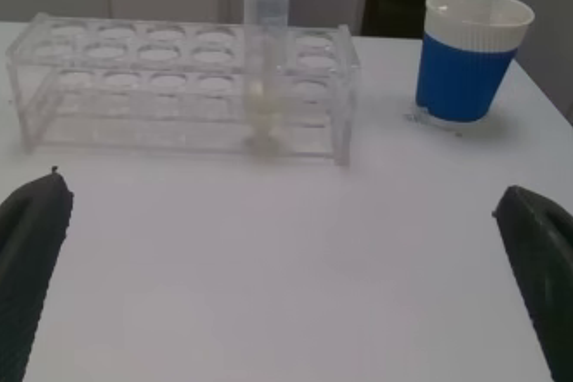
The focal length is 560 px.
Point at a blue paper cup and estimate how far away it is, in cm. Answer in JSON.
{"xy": [476, 19], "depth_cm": 40.7}
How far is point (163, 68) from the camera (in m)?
0.384
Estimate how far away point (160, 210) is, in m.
0.367
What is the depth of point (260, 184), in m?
0.391
